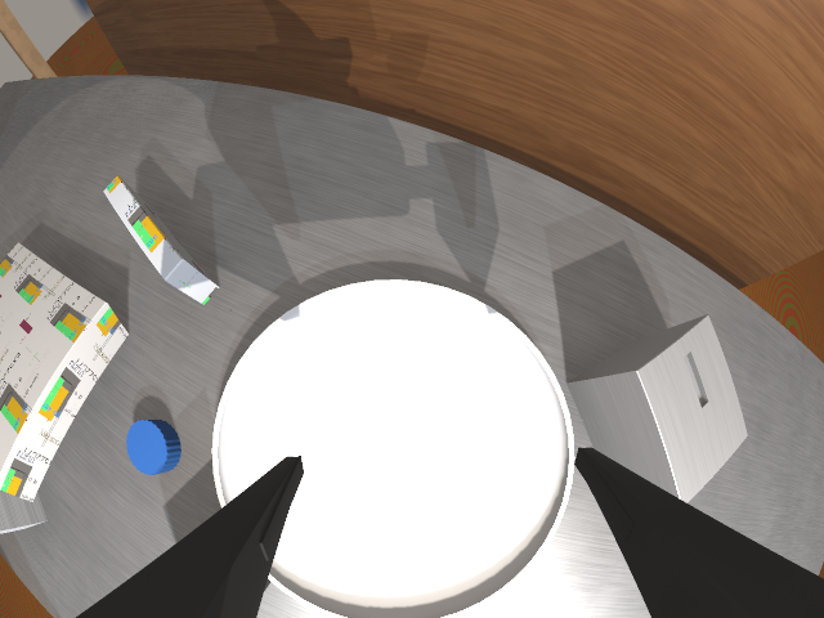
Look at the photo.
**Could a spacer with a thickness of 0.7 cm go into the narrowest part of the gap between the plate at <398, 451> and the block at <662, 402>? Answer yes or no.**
Yes

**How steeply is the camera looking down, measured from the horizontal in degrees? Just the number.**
74

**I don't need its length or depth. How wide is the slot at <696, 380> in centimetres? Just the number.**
0.7

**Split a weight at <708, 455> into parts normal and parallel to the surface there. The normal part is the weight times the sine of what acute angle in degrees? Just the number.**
90

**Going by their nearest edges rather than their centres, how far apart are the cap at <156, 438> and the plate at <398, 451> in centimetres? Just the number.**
3.2

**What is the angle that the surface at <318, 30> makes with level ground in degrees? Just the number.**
90

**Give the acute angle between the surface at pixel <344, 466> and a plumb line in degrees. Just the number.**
90

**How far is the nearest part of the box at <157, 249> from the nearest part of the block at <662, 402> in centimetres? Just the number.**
22.0

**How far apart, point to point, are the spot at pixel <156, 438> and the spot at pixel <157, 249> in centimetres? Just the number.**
10.6

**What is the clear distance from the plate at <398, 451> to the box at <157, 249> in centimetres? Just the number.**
4.9

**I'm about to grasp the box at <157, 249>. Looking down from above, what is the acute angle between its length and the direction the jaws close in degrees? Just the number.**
40

